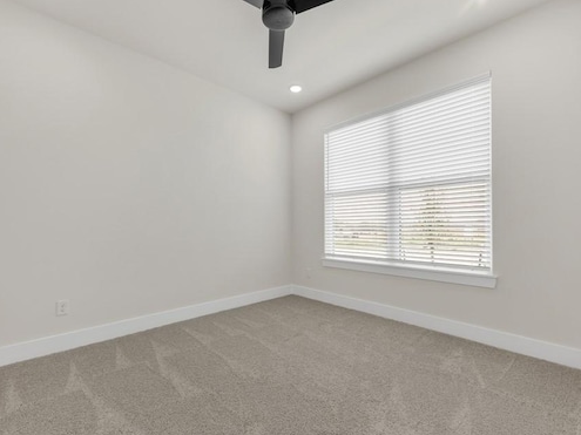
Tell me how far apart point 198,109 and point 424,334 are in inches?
129

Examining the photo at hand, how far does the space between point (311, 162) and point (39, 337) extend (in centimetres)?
342

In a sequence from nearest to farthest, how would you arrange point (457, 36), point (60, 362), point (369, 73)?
point (60, 362)
point (457, 36)
point (369, 73)

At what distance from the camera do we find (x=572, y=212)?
2283 mm

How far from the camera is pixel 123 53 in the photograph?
2.83 m

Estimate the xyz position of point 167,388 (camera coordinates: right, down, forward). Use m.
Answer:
(-0.78, 1.08, 1.93)

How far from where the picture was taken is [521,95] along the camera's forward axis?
8.12 feet

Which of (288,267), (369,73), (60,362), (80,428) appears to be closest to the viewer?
(80,428)

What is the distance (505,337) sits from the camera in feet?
8.42

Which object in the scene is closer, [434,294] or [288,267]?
[434,294]

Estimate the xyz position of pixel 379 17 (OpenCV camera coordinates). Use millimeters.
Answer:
(708, -1610, 2441)

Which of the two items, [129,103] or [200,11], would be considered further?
[129,103]

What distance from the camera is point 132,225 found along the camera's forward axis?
2.89m

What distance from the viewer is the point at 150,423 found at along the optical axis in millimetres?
1597

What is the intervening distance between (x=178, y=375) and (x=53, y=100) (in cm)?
239

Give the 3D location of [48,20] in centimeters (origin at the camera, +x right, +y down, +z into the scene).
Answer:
(-198, -162, 240)

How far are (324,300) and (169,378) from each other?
233cm

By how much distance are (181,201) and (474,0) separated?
122 inches

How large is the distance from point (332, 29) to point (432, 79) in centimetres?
112

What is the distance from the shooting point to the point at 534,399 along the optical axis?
1.87 metres

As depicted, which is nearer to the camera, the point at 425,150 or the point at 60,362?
the point at 60,362

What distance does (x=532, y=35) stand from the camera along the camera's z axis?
2417 millimetres

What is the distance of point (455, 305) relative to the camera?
285cm
